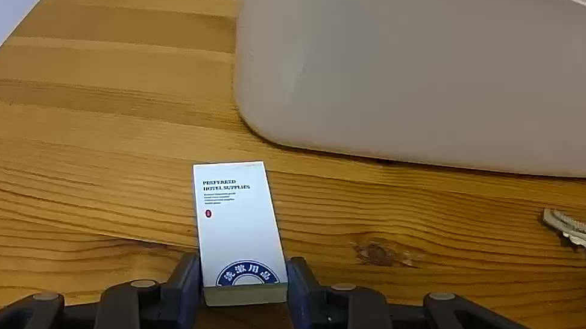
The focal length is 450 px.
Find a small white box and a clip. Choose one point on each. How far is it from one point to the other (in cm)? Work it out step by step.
Small white box: pixel (237, 228), depth ≈ 16.5 cm
Clip: pixel (575, 228), depth ≈ 20.9 cm
Difference across the image ≈ 19.6 cm
Depth difference = 20.9 − 16.5 = 4.4 cm
Distance = √(difference across the image² + depth difference²) = √(19.6² + 4.4²) = 20.1 cm
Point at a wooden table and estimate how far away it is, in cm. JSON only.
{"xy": [100, 138], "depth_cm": 22.9}
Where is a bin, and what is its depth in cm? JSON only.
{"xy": [425, 53], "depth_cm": 16.9}
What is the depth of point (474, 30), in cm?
15.7
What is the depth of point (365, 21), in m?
0.16
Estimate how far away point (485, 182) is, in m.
0.23
